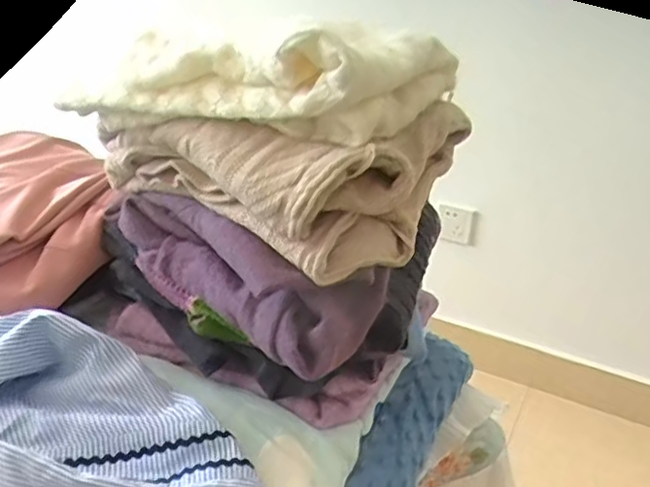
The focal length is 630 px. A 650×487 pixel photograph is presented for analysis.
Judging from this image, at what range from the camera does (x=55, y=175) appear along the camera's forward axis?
68.2 cm

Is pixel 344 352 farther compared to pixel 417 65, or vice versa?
pixel 417 65

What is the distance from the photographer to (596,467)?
127.9cm

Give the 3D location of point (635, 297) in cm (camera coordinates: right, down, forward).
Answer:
(52.0, 9.0, 105.6)

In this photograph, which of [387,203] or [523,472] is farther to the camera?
[523,472]

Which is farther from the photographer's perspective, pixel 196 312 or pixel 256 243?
pixel 196 312

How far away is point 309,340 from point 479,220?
3.592 feet

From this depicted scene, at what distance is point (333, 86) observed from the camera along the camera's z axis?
444mm

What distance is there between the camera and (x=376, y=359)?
0.540m

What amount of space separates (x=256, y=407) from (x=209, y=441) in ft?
0.277

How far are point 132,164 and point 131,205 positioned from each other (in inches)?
1.45

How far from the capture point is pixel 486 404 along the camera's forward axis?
0.734 m

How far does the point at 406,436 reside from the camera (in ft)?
2.002

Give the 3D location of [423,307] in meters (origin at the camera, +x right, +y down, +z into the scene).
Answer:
(0.111, 0.072, 0.714)

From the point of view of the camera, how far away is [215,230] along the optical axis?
0.509 metres

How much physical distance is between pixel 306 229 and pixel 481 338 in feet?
3.882

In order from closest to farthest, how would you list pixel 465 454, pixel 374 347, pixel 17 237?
1. pixel 374 347
2. pixel 17 237
3. pixel 465 454

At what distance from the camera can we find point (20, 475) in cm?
43.3

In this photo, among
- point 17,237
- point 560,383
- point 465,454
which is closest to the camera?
point 17,237

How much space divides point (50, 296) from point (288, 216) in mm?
287

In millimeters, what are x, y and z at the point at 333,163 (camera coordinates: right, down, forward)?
(6, -57, 447)

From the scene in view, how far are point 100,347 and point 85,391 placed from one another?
0.122 ft

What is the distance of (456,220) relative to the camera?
155.3 cm
